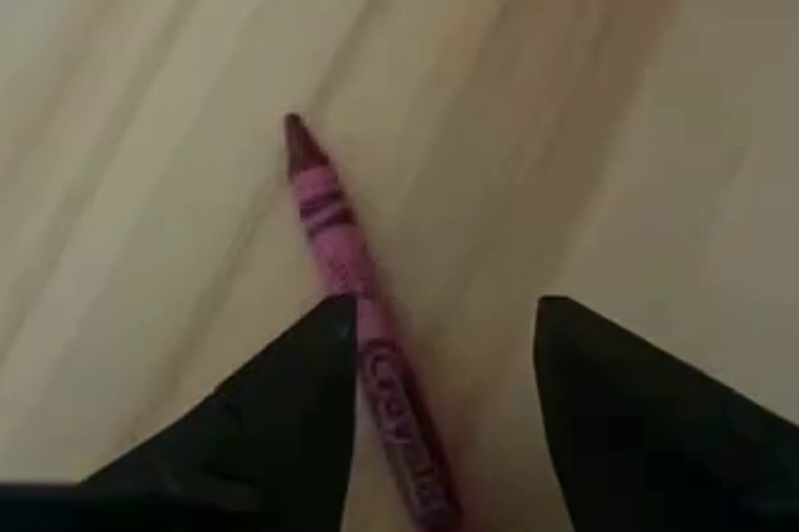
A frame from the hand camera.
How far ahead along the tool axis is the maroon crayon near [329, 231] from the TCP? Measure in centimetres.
2.1 cm
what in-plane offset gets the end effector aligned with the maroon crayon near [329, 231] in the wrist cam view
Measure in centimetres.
Left 1.9 cm, up 0.7 cm
